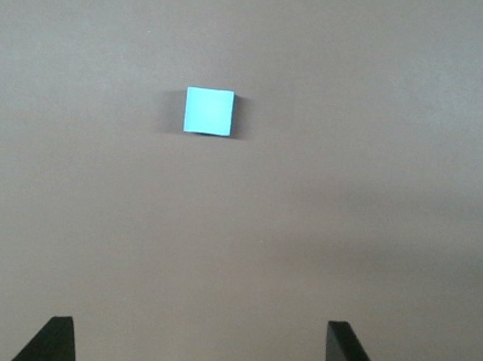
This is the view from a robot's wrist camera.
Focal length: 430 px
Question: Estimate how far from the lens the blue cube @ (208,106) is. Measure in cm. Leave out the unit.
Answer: 55.6

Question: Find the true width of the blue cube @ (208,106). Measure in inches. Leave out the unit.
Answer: 2.4

